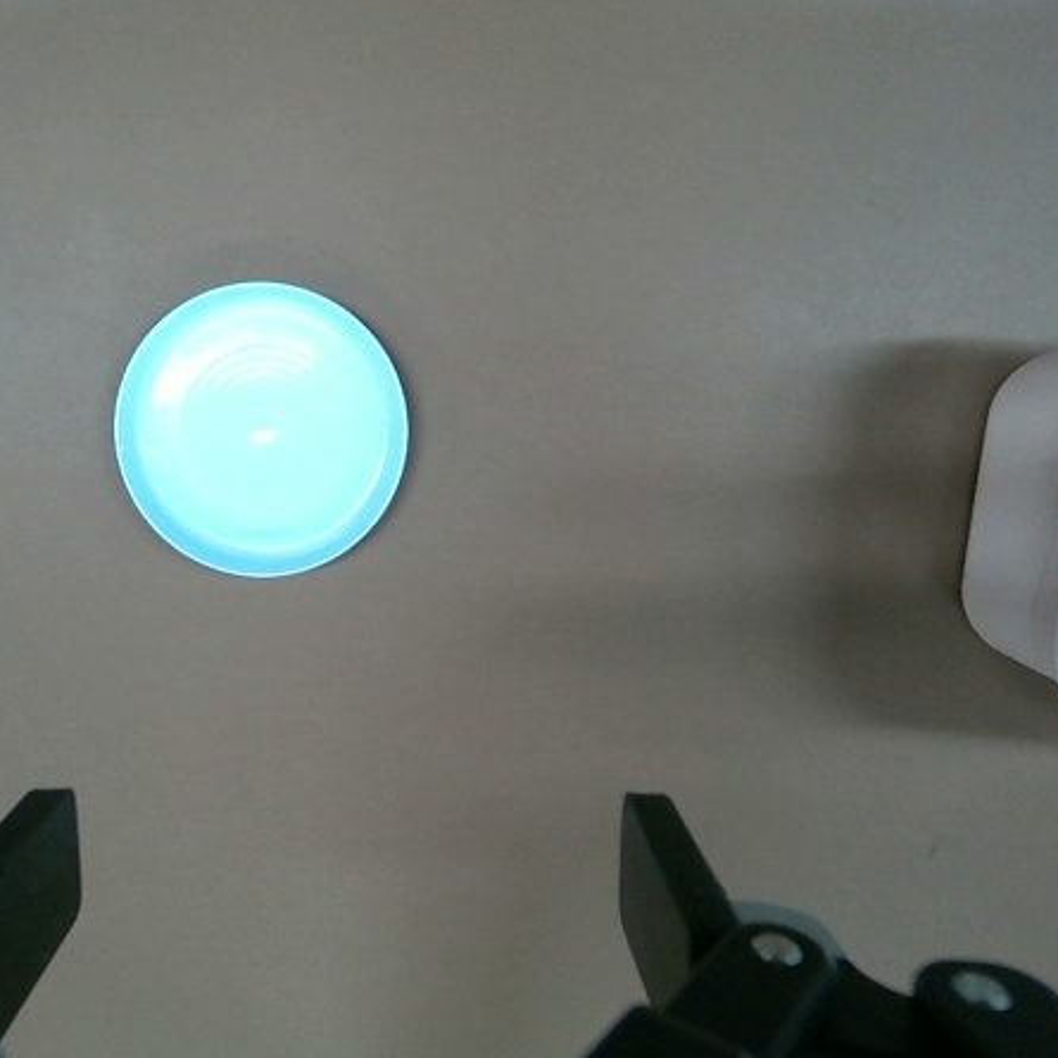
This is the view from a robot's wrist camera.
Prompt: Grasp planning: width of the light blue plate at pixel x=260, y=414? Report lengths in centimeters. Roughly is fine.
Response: Approximately 19 centimeters

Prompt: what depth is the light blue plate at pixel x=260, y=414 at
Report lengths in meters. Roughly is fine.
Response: Approximately 0.59 meters

